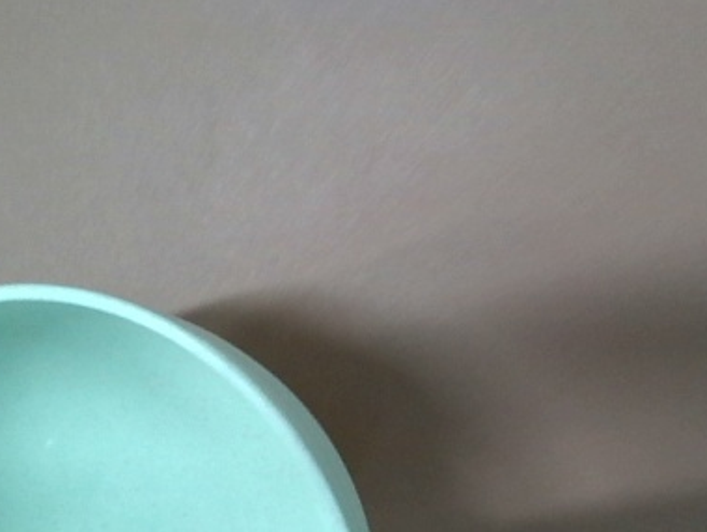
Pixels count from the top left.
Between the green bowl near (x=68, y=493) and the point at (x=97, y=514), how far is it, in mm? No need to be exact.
9mm
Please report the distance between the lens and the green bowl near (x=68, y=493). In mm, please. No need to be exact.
187mm
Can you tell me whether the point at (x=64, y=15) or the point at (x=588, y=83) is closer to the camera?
the point at (x=588, y=83)
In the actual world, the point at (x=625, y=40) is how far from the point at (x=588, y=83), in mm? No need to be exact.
14mm
